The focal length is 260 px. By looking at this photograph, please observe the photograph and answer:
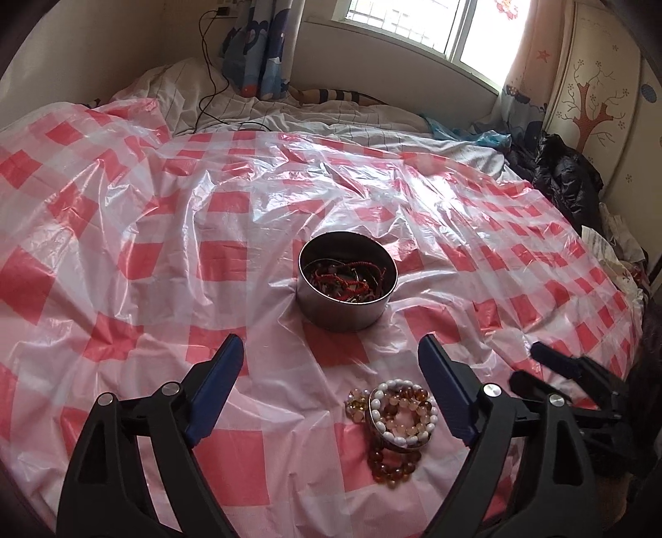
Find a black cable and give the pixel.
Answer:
(214, 89)

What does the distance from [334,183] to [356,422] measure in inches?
15.93

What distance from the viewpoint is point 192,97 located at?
53.1 cm

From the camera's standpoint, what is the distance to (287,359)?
0.200 metres

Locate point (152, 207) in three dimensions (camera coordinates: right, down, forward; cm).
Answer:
(-24.8, -8.7, 28.8)

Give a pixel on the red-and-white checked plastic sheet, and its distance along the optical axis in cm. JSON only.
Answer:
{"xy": [232, 207], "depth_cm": 32.0}

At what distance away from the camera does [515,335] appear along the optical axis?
0.264m

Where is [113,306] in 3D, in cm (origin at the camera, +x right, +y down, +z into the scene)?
(-21.1, 3.7, 18.2)

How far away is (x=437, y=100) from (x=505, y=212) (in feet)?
2.622

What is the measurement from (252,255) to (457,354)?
24.6 cm

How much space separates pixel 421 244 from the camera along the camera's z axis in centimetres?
34.2

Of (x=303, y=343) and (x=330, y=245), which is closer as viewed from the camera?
(x=303, y=343)

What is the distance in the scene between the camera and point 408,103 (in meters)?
0.991

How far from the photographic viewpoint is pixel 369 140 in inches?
27.40

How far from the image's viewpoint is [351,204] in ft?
1.357

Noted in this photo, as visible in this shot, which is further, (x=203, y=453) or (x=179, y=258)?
(x=179, y=258)

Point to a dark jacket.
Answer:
(567, 182)

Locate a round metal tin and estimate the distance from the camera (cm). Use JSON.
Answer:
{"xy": [346, 282], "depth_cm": 24.2}

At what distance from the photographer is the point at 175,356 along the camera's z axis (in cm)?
16.4

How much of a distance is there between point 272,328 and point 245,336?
2.5 cm

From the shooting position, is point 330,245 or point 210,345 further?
point 330,245
